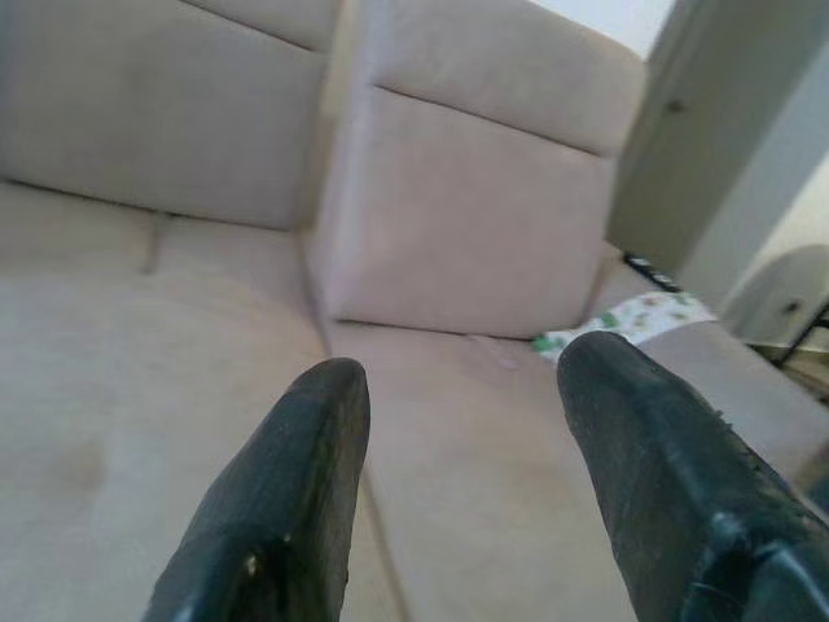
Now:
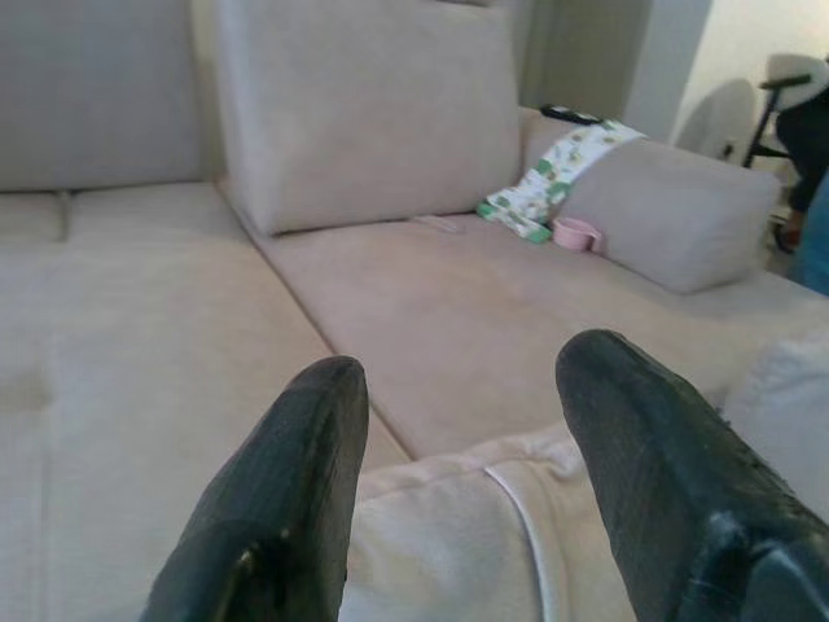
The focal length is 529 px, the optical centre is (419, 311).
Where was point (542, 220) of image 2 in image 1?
hidden
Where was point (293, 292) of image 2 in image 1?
hidden
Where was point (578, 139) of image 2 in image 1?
[650, 304]
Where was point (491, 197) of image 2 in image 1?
[550, 334]
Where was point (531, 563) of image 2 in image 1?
out of view
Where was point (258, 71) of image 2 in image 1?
[372, 173]
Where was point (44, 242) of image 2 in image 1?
[132, 271]
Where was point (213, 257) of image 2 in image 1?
[277, 331]
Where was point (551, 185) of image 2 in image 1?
hidden
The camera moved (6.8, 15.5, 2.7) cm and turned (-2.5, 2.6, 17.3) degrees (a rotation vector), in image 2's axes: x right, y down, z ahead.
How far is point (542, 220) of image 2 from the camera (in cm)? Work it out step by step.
Match in image 1: hidden, so can't triangulate
Depth by eye ≈ 104.1 cm
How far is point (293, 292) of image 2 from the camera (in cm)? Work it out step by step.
Match in image 1: hidden, so can't triangulate
Depth by eye ≈ 79.8 cm
